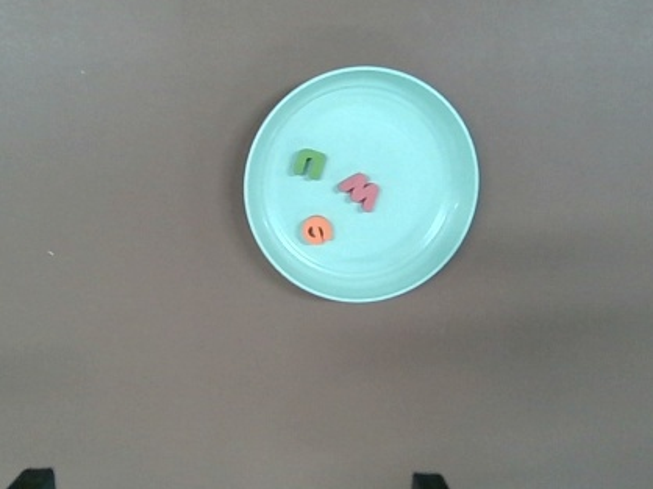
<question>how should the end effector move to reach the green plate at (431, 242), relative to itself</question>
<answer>14.9 centimeters right, 3.7 centimeters up and 37.5 centimeters forward</answer>
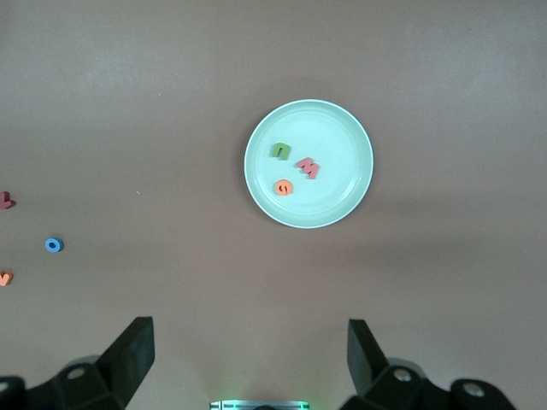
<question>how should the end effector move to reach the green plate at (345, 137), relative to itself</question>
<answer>12.3 centimeters right, 12.6 centimeters up and 36.4 centimeters forward</answer>
